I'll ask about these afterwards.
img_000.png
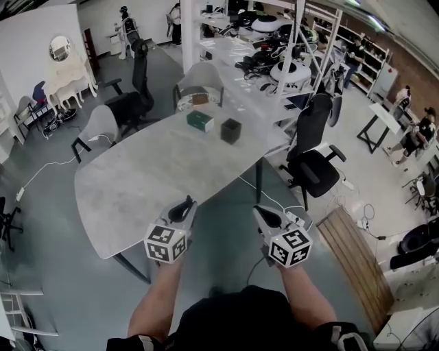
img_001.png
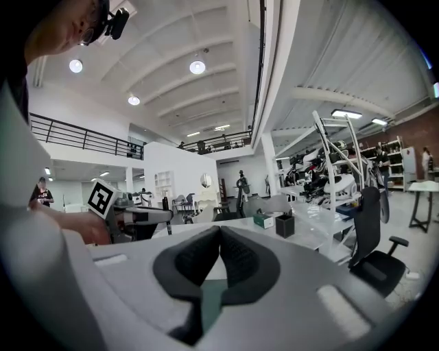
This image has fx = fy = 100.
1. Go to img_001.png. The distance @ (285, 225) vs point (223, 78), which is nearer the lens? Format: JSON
{"value": "distance @ (285, 225)"}
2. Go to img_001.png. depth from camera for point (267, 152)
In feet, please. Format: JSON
{"value_ft": 9}
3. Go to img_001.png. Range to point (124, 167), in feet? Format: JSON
{"value_ft": 13}
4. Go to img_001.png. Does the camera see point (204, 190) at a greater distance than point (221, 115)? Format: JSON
{"value": false}
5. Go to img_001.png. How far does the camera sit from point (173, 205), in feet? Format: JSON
{"value_ft": 14}
